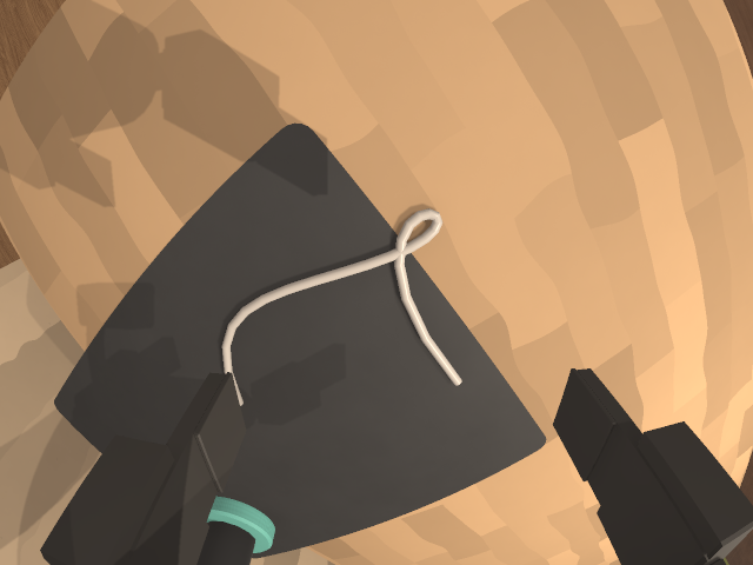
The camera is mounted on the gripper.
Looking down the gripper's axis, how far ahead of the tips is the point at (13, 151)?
11.5 cm
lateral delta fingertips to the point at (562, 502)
right: 18.7 cm
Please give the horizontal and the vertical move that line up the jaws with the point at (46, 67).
left: 24.1 cm, then up: 16.0 cm
